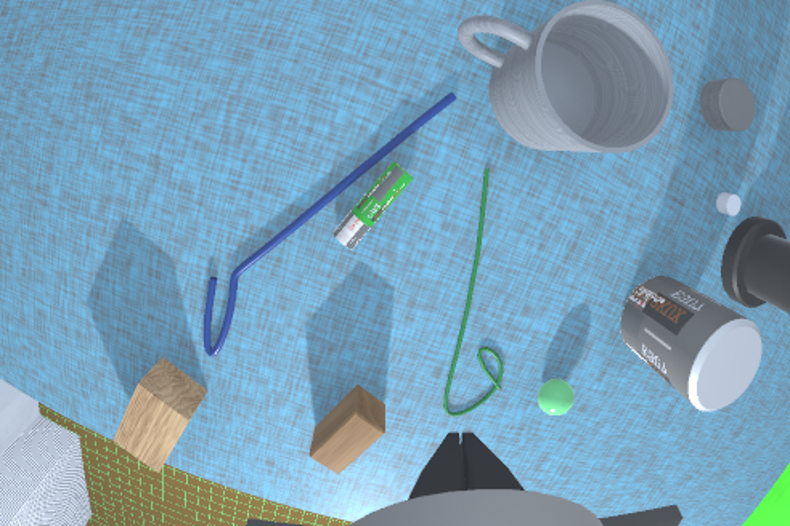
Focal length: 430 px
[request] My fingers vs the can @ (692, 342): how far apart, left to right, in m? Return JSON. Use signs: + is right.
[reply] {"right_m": 0.167}
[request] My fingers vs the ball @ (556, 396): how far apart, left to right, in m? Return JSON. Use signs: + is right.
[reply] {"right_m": 0.092}
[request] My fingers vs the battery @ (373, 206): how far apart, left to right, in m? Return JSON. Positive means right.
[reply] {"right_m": -0.048}
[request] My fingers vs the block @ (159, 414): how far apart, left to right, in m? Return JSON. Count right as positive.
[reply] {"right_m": -0.223}
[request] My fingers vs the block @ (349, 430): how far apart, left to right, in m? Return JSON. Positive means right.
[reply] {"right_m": -0.071}
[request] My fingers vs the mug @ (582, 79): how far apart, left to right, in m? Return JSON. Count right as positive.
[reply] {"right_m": 0.102}
